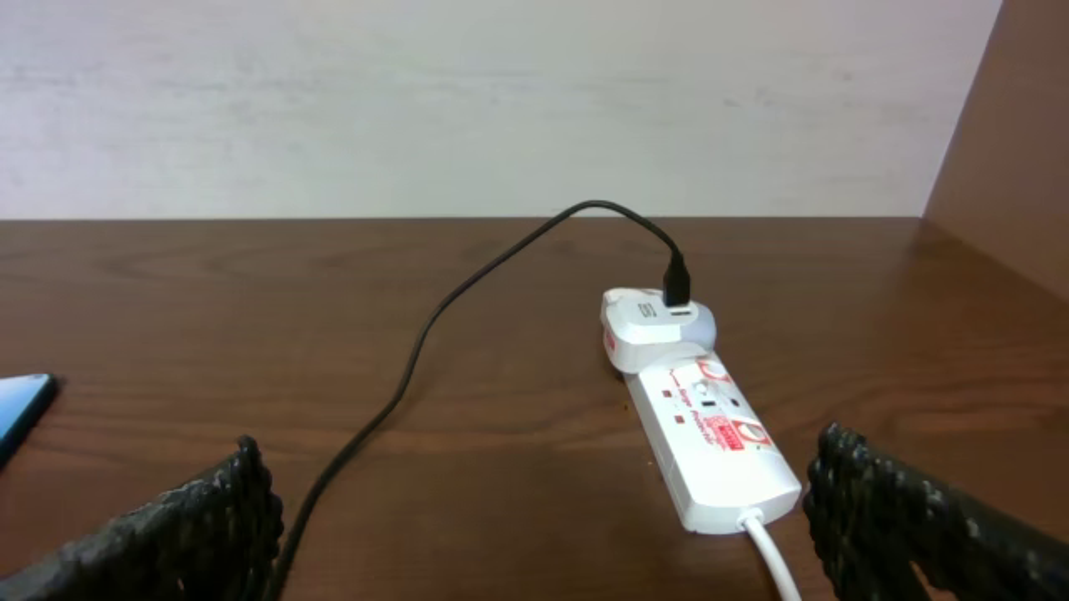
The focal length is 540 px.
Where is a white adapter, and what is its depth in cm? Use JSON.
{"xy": [729, 476], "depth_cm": 28.3}
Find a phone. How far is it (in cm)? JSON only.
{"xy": [27, 391], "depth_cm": 33.9}
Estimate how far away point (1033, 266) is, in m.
0.517
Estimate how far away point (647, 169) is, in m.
0.615
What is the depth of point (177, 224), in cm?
58.4
